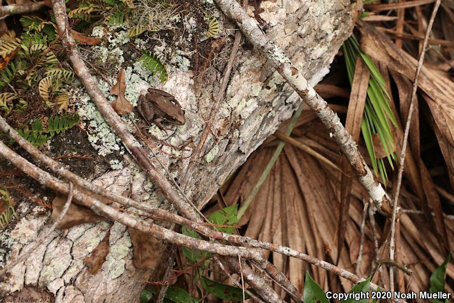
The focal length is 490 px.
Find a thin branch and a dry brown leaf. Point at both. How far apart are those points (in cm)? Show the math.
Thin branch: at (361, 239), depth ≈ 62.5 cm
Dry brown leaf: at (354, 132), depth ≈ 61.7 cm
Gap across the image ≈ 13.7 cm
Depth gap = 62.5 − 61.7 = 0.8 cm
Total distance = √(gap across the image² + depth gap²) = √(13.7² + 0.8²) = 13.7 cm
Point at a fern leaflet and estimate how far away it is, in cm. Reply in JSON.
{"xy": [50, 130], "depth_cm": 46.9}
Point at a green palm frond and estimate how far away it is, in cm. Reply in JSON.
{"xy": [374, 108], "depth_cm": 62.0}
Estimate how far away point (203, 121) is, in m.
0.507
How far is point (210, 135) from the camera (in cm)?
51.4
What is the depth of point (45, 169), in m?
0.460
